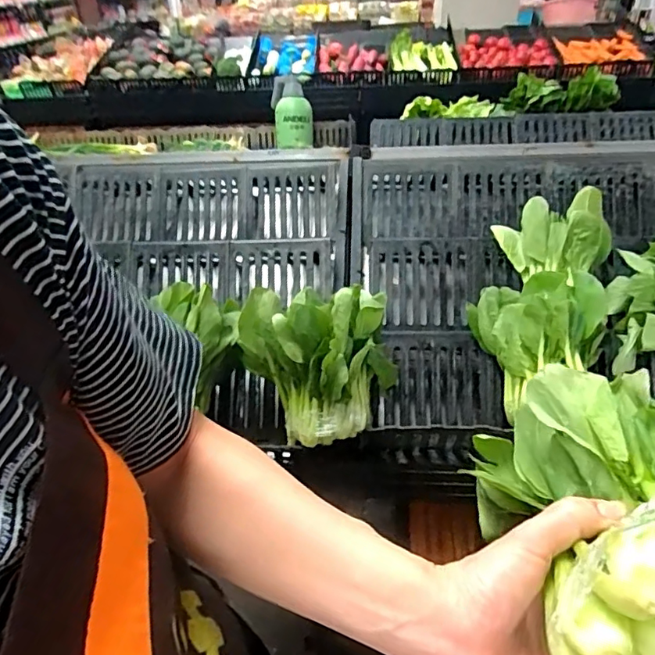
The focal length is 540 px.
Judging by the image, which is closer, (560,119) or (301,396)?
(301,396)

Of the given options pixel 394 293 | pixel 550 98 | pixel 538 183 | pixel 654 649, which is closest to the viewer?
pixel 654 649

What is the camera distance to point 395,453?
2.478 ft

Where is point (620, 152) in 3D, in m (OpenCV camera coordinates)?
(0.666, -0.396, 1.215)

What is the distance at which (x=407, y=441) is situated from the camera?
2.479 feet

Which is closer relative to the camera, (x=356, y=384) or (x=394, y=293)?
(x=356, y=384)

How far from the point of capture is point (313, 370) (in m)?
0.670

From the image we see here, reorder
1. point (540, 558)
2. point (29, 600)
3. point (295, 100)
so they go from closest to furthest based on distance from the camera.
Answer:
point (29, 600)
point (540, 558)
point (295, 100)

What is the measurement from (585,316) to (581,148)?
2.493 feet

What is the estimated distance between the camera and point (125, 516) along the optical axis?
27.1cm

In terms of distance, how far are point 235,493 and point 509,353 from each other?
0.462m

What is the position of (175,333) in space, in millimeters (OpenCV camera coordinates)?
(-114, 4, 401)

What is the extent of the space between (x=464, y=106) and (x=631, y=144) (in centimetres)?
61.9

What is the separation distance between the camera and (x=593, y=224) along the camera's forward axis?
32.05 inches

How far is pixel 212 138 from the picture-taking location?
1993 mm

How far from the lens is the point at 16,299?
23.5cm

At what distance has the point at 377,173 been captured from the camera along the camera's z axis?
3.660ft

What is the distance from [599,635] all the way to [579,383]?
16.5cm

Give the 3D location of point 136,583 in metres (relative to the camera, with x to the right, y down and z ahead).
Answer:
(-0.095, 0.127, 0.266)

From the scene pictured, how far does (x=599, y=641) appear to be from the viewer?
0.232 m

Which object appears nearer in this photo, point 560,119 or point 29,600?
point 29,600

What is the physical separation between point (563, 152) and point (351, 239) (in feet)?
1.997

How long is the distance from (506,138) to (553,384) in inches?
46.64
